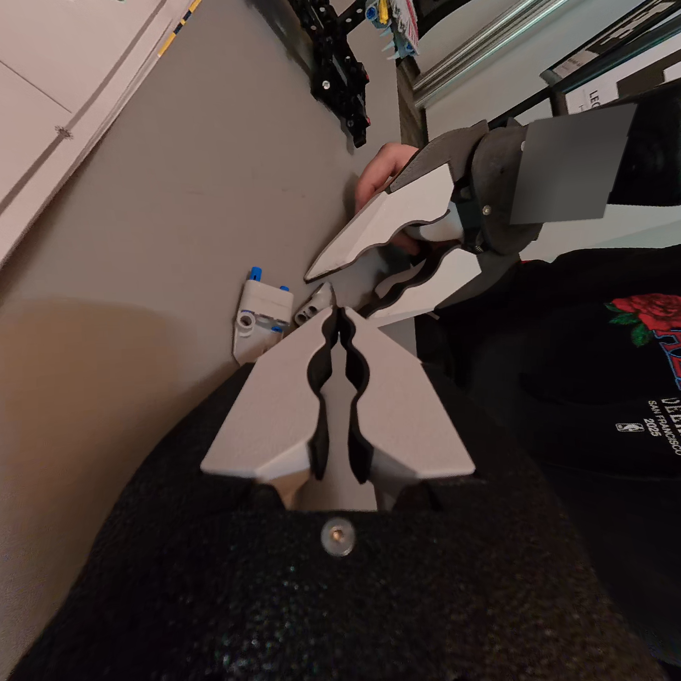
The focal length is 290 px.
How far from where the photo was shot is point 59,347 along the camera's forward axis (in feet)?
0.27

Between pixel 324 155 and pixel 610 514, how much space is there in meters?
0.35

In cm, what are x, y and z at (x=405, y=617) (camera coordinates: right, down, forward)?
(0.9, 4.0, 4.1)

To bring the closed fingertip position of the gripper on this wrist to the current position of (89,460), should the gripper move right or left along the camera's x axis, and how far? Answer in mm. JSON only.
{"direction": "left", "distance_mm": 73}

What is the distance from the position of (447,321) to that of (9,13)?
1.212 ft

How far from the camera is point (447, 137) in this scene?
15.8 cm

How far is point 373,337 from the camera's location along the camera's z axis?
11.1 centimetres

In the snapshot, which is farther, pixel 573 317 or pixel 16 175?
pixel 573 317

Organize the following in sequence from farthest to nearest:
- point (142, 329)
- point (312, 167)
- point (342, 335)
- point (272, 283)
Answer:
point (312, 167)
point (272, 283)
point (342, 335)
point (142, 329)

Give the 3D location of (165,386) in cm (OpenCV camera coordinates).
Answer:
(-6.3, 1.7, 10.3)

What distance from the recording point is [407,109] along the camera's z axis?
3.07 m

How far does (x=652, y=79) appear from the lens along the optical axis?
1.594 feet

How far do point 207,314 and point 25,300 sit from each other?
0.168ft

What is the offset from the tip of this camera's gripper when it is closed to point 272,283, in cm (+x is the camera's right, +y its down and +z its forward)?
(-3.6, -1.5, -0.3)

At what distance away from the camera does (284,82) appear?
18.5 cm

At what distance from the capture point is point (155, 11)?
12.2 centimetres

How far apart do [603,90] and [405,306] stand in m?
0.71

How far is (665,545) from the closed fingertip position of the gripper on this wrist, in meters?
0.28

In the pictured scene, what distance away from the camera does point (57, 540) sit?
0.250 feet

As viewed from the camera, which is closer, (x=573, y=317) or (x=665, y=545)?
(x=665, y=545)

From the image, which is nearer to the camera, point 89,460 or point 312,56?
point 89,460

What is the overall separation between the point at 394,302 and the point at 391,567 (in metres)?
0.14

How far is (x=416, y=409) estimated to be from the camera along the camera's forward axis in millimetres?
80

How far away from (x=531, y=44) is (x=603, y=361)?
408.5cm

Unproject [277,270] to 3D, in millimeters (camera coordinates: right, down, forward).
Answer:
(-34, -38, 154)

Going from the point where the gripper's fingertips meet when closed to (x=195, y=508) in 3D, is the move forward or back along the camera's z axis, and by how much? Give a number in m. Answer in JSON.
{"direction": "back", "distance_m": 0.095}

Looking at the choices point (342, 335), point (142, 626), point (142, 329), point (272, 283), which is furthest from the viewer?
point (272, 283)
